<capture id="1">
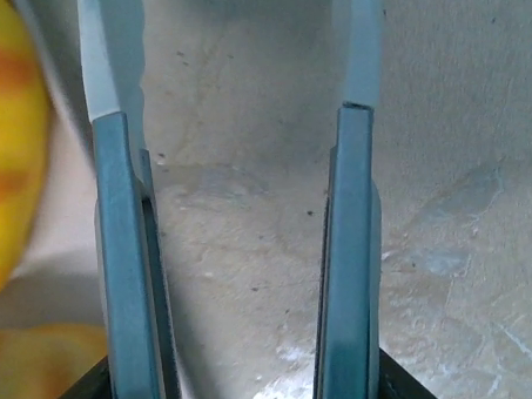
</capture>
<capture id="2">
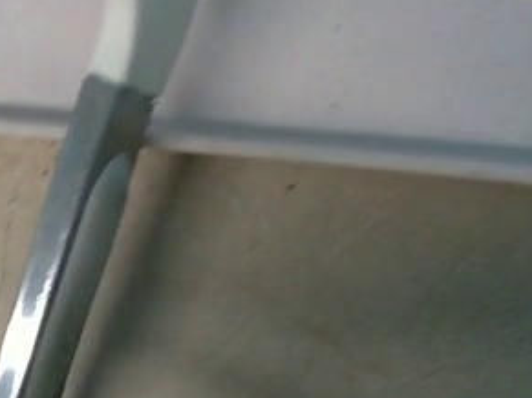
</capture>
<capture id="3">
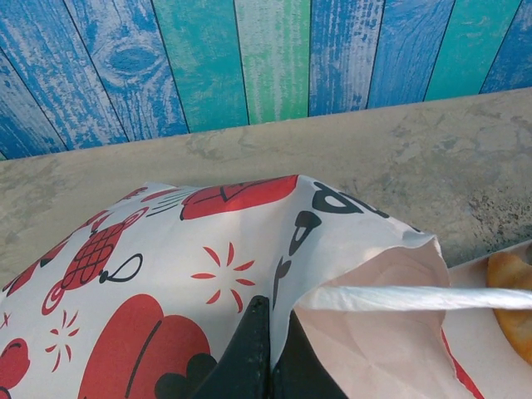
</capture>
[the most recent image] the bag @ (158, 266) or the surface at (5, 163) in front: the bag @ (158, 266)
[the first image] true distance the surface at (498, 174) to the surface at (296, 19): 3.2in
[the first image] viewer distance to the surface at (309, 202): 6.0in
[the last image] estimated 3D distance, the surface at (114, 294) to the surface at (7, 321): 2.3in
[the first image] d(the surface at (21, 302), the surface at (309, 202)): 4.1in
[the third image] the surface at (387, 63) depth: 18.4in
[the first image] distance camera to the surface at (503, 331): 6.1in
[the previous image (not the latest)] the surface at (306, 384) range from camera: 5.6in
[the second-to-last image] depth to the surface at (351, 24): 5.8in
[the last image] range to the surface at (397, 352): 4.9in
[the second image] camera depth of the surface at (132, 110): 5.1in
